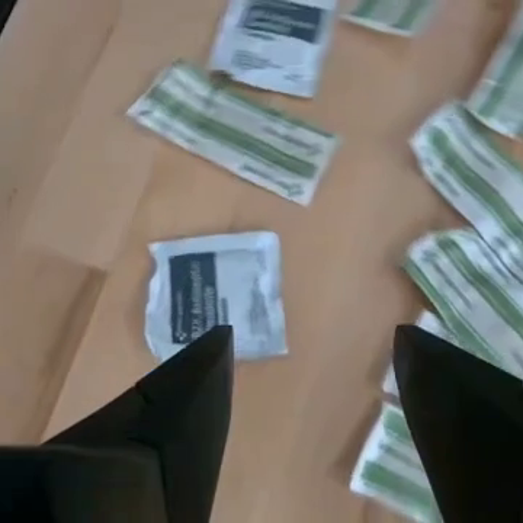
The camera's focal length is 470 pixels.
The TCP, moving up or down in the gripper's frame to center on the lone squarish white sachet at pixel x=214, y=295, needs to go 1.0 in down.
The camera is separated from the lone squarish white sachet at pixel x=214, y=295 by 7.5 in.
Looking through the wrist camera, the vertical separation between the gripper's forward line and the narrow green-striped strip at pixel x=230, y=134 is 1.4 in up.
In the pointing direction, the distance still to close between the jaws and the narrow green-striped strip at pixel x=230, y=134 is 4.6 in.
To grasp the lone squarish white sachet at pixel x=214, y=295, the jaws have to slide left.
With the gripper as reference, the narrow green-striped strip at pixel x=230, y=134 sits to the left.
